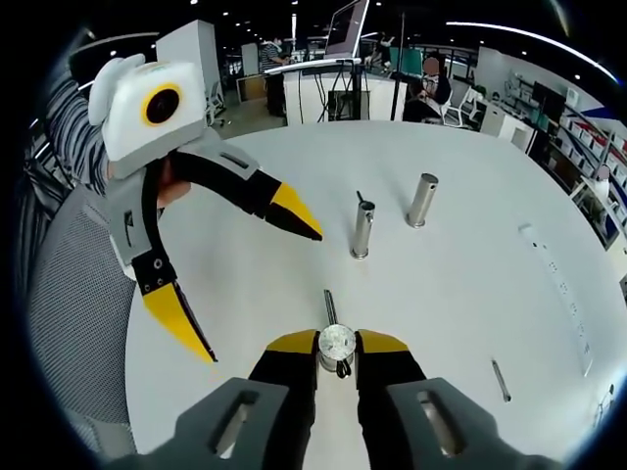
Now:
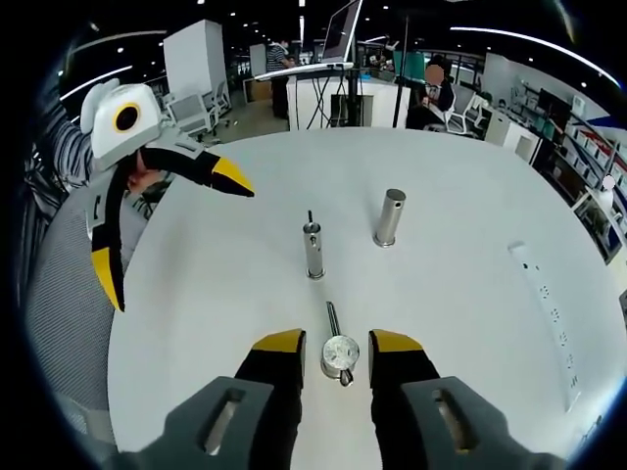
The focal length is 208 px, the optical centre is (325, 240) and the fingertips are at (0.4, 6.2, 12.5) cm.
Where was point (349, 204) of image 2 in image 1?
[375, 190]
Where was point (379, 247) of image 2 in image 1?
[412, 227]
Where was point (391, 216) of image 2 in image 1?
[424, 198]
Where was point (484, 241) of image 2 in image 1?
[497, 223]
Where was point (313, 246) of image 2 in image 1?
[370, 222]
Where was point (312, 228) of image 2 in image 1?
[367, 206]
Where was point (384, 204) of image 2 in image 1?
[418, 186]
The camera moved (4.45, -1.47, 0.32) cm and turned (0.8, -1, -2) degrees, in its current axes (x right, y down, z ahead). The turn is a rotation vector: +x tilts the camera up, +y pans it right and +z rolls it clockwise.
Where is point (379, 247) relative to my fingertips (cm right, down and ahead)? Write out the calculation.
Match in image 1: (412, 227)
Lens distortion: too large to triangulate
Estimated depth ≈ 22.6 cm
Right of the camera = (x - centre x) * depth / focal length = (379 - 325) * 22.6 / 208 = 5.9 cm
Down from the camera = (y - centre y) * depth / focal length = (247 - 240) * 22.6 / 208 = 0.8 cm
From the fingertips = (right, down, depth) - fingertips = (5.9, 0.8, 22.6) - (0.4, 6.2, 12.5) = (5.5, -5.4, 10.1) cm
Between the fingers? no
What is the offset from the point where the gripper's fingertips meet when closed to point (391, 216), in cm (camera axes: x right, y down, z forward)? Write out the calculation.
Match in image 1: (424, 198)
Lens distortion: too large to triangulate
Estimated depth ≈ 19.6 cm
Right of the camera ≈ 6.4 cm
Down from the camera ≈ -2.3 cm
From the fingertips = (right, down, depth) - fingertips = (6.4, -2.3, 19.6) - (0.4, 6.2, 12.5) = (6.0, -8.5, 7.1) cm
Between the fingers? no
